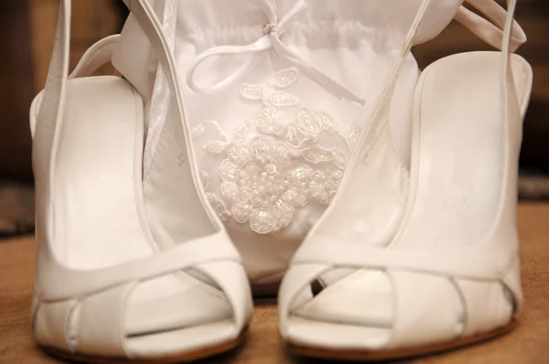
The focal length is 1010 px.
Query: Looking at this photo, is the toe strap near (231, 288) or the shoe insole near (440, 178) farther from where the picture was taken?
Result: the shoe insole
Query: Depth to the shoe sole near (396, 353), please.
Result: roughly 34.9 cm
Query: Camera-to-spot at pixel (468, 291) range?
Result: roughly 36.4 cm
